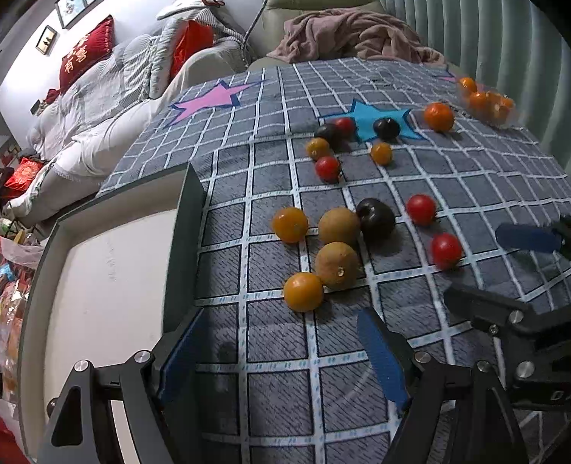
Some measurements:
Distance of the grey checked cloth located at (273,401) from the lens? Not visible? Then just say "missing".
9.7 centimetres
Where in the image do you see a dark-rimmed tray, and how far from the camera (in cm)? Not visible? Then just say "missing".
(183,231), 14.6 centimetres
How much distance lies between the surface at (99,293) and the dark plum located at (376,219), point to point? Not visible? Then just say "missing".
22.7 centimetres
Point to an orange fruit. Not visible? Then just say "missing".
(303,291)
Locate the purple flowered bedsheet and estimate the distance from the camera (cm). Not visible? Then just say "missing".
missing
